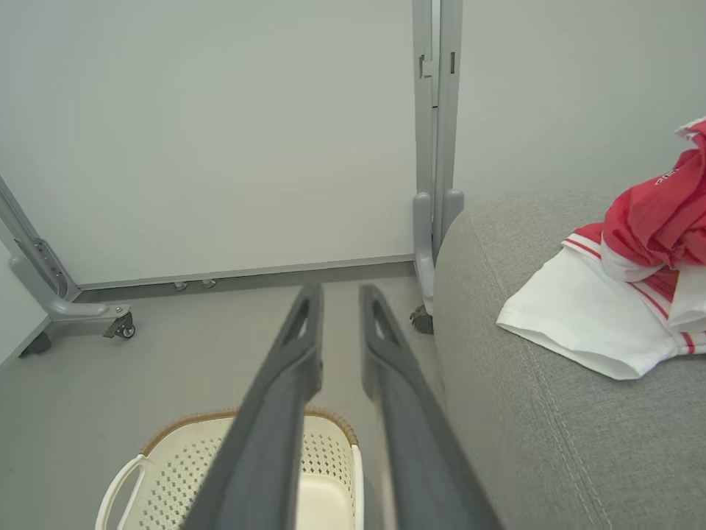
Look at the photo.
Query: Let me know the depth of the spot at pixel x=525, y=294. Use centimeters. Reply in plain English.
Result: The spot at pixel x=525, y=294 has a depth from the camera of 35.9 cm.
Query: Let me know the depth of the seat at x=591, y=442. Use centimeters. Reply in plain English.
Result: The seat at x=591, y=442 has a depth from the camera of 24.3 cm.
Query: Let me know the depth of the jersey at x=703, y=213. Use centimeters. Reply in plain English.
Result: The jersey at x=703, y=213 has a depth from the camera of 23.7 cm.
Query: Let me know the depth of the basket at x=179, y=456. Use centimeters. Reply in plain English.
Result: The basket at x=179, y=456 has a depth from the camera of 50.3 cm.
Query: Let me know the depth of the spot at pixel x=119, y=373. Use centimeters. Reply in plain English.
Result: The spot at pixel x=119, y=373 has a depth from the camera of 80.8 cm.
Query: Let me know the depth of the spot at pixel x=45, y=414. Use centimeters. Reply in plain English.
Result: The spot at pixel x=45, y=414 has a depth from the camera of 72.1 cm.
